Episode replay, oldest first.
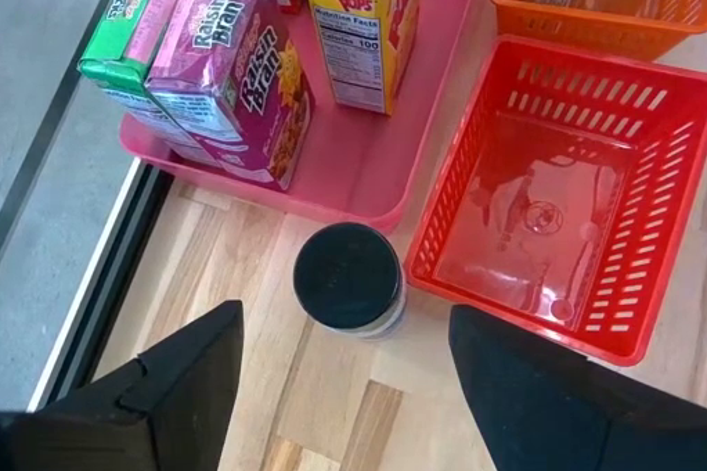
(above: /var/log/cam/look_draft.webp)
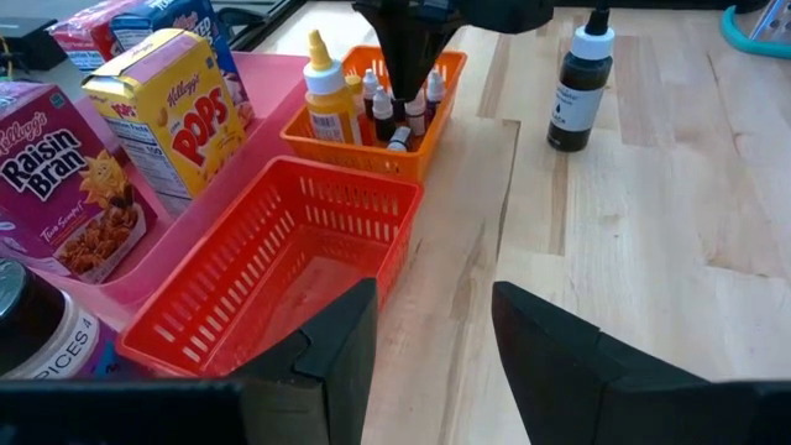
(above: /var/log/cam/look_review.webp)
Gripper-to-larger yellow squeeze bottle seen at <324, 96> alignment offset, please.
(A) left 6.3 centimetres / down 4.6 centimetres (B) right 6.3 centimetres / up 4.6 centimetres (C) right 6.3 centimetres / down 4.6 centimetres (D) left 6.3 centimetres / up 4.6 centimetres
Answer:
D
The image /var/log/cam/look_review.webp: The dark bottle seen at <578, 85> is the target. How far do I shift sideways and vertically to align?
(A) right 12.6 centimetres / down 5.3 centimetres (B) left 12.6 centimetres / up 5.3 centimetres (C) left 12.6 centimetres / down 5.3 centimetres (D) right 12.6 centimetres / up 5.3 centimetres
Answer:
D
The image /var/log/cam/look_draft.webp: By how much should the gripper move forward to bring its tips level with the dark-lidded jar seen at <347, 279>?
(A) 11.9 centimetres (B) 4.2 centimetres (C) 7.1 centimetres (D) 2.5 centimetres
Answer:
C
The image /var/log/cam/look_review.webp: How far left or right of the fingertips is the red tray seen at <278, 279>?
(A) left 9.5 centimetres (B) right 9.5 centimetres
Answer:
A
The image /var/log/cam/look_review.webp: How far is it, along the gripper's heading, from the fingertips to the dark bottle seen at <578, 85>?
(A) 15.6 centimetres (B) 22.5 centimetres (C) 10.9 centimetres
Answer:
B
